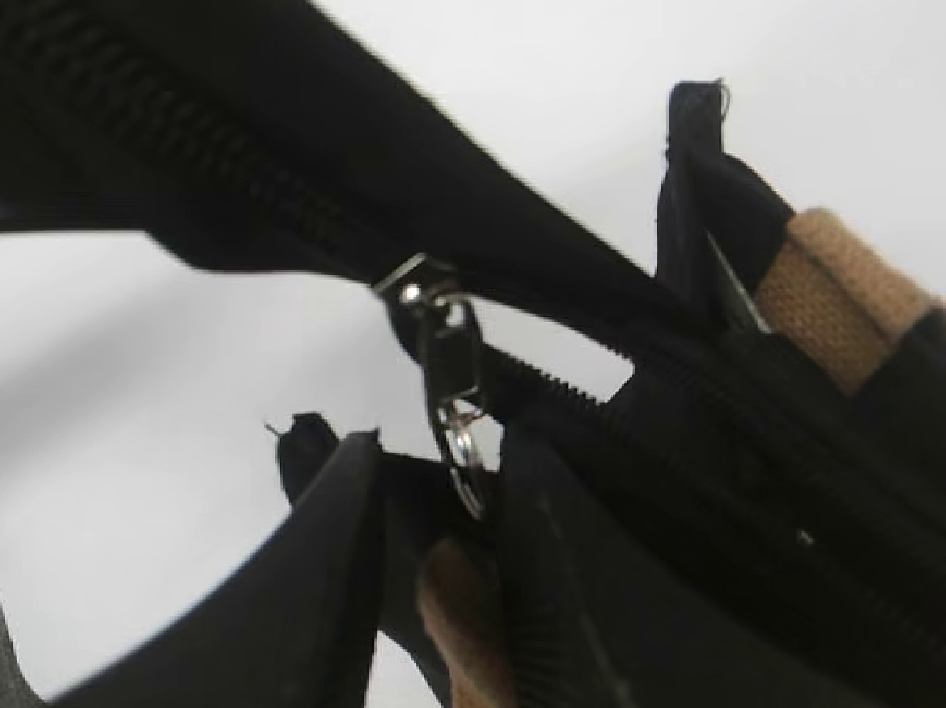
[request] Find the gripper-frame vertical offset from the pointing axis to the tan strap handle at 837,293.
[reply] up by 2.3 cm
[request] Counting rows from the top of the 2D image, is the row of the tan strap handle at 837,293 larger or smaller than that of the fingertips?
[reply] smaller
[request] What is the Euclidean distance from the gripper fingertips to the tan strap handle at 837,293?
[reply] 7.9 cm
